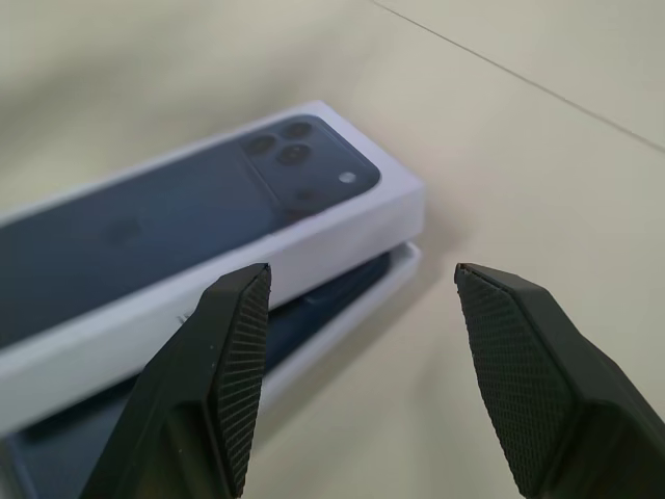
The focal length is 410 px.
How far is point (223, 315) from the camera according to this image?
0.234 ft

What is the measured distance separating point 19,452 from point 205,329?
0.304ft

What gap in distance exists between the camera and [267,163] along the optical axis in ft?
0.519

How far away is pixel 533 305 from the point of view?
0.073 m

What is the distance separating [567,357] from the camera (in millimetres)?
63

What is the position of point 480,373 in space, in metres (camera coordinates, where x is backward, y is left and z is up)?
(-0.090, -0.034, -0.027)

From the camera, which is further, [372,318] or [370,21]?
[370,21]

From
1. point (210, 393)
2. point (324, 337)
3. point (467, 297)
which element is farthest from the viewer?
point (324, 337)

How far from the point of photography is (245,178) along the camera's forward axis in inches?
6.06

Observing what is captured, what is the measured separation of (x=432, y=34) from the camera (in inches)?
10.78

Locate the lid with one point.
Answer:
(157, 228)

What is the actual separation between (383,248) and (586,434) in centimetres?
9.8

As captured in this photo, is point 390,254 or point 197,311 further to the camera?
point 390,254

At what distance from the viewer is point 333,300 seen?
0.477 feet

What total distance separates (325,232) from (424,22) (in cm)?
22.4

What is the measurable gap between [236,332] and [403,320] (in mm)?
96

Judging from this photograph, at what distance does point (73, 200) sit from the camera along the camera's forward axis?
154 millimetres

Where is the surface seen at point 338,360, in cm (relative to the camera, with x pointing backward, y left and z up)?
(-14.7, -0.4, -4.0)
